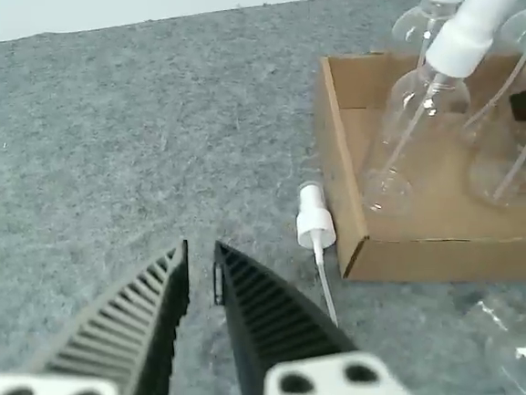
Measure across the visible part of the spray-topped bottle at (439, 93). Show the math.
Physical size ≈ 3.6 cm
Edges: (401, 77), (468, 106)
Apparent size = sqrt((468 - 401)^2 + (106 - 77)^2) = 73 px
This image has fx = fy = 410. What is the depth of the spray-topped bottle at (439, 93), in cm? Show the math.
Distance from the camera = focal length * physical size / apparent size = 410 * 3.6 / 73 = 20.2 cm
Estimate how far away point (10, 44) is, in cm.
42.7
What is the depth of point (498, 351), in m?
0.223
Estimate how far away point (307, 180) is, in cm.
30.0
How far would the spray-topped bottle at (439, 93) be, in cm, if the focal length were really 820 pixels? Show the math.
Distance from the camera = focal length * physical size / apparent size = 820 * 3.6 / 73 = 40.4 cm
